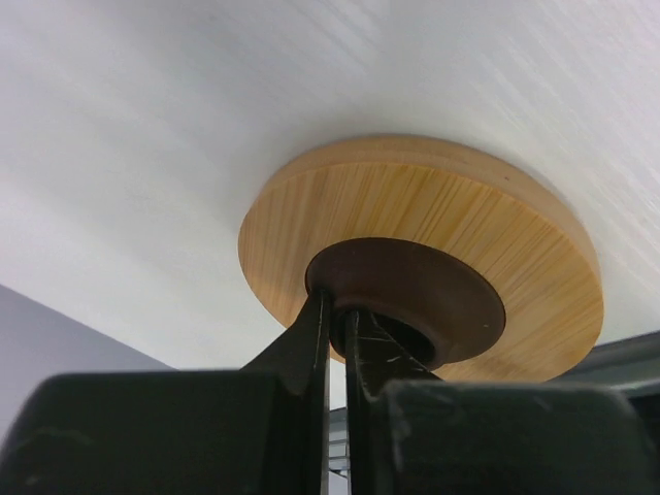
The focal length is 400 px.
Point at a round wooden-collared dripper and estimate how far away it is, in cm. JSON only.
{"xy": [438, 195], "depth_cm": 9.8}
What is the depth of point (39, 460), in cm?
3.0
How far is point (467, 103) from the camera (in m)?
0.091
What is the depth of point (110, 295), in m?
0.228
